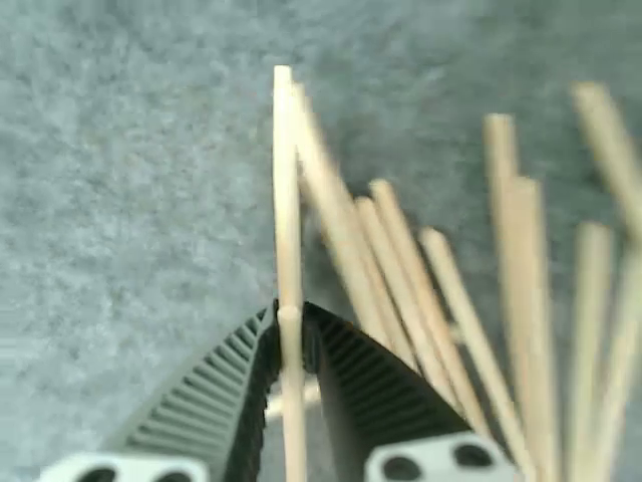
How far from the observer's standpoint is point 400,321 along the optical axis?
0.139m

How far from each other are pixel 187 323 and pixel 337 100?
0.084m

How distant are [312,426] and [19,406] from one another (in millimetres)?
102

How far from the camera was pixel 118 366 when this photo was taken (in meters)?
0.152

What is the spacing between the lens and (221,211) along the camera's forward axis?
13.1 centimetres

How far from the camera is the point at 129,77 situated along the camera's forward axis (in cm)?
11.3

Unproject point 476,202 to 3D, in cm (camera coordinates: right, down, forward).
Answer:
(4.6, -1.2, 13.3)

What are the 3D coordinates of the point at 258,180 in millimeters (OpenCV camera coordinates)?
(-17, -17, 127)

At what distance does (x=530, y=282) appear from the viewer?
5.49 inches

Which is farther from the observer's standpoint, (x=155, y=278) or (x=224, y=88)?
(x=155, y=278)

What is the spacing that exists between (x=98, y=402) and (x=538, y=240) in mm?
154

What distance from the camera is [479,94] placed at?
0.392 feet

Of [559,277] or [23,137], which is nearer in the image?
[23,137]

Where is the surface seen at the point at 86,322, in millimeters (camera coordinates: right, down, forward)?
(-74, 26, 145)

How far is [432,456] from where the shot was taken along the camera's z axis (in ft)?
0.242

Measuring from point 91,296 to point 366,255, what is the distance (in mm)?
86

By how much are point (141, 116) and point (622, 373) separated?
175mm

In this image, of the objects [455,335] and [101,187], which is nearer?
[101,187]

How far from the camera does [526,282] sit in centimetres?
14.0

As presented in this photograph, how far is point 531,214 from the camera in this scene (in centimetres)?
13.2

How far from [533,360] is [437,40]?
103mm
